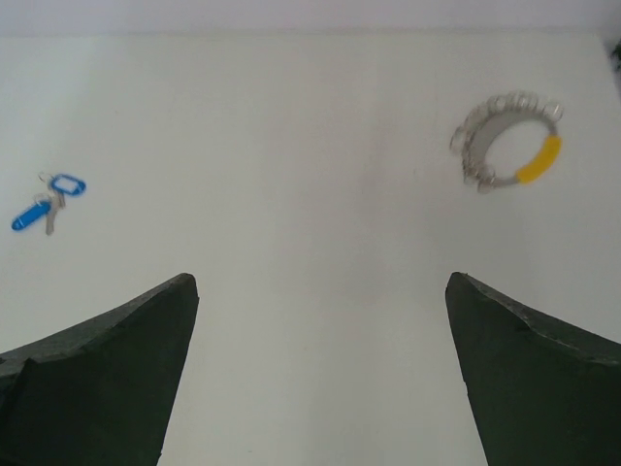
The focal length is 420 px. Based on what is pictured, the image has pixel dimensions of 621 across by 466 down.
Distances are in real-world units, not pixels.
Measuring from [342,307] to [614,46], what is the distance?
0.536m

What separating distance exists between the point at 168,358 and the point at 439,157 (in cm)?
41.8

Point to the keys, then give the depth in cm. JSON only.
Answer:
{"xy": [47, 203], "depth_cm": 50.9}

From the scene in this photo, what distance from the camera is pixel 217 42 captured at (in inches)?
24.94

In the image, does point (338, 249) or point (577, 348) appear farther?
point (338, 249)

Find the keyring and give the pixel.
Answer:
(506, 143)

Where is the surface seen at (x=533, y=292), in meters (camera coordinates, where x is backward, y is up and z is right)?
(-0.383, -0.056, 0.209)

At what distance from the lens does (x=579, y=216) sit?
416mm

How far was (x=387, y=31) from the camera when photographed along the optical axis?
23.56 inches

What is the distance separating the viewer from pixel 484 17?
0.564 metres

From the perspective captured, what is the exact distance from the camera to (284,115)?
1.764ft

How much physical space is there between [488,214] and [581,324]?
135mm

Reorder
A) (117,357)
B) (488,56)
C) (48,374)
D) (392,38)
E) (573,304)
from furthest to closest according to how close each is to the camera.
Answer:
(392,38) → (488,56) → (573,304) → (117,357) → (48,374)

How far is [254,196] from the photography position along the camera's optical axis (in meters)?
0.479

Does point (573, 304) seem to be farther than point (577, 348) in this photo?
Yes

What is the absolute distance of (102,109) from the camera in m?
0.588

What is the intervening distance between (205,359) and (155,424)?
0.952ft

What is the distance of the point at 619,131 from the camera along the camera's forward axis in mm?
462

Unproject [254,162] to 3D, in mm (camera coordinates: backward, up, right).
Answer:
(-505, 84, -66)
